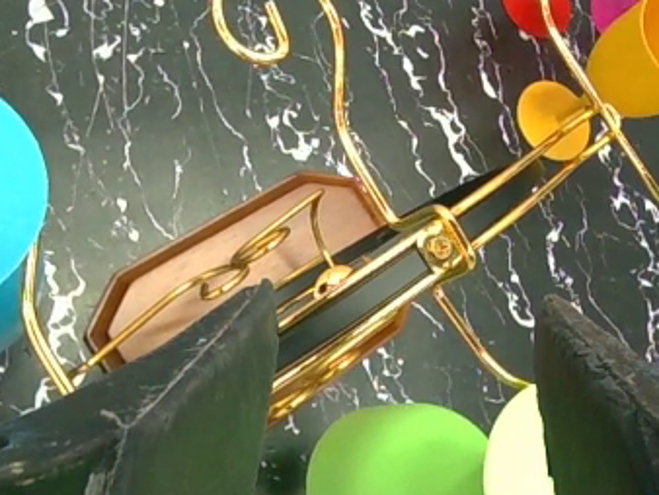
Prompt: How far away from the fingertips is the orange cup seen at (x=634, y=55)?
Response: Approximately 17.0 in

